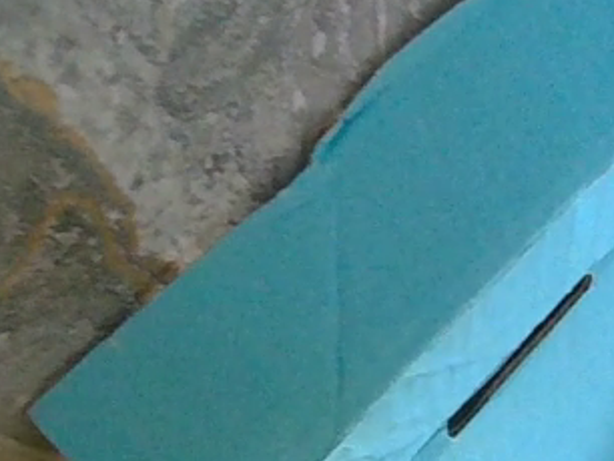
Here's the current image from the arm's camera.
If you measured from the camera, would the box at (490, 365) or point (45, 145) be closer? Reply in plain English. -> Going with point (45, 145).
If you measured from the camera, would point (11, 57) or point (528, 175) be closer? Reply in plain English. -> Going with point (11, 57).
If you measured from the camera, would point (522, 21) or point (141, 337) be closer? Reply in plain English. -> Going with point (141, 337).
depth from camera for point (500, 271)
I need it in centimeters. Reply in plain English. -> Depth: 9.9 cm.
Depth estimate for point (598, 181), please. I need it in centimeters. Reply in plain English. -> Roughly 10.9 cm from the viewpoint.
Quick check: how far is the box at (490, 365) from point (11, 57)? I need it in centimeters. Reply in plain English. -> It comes to 7.7 cm.
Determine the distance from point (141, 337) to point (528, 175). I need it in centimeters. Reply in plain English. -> It comes to 5.4 cm.
